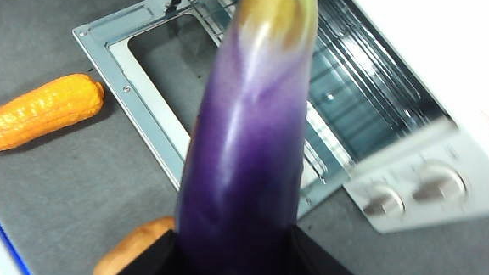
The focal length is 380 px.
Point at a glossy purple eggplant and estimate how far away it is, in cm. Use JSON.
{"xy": [244, 159], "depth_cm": 9.5}
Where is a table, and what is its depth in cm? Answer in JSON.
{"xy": [29, 6], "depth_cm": 44.1}
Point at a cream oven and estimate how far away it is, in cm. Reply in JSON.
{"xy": [427, 142], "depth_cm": 29.6}
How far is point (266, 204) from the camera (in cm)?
9.8
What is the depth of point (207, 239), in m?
0.10
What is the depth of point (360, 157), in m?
0.39
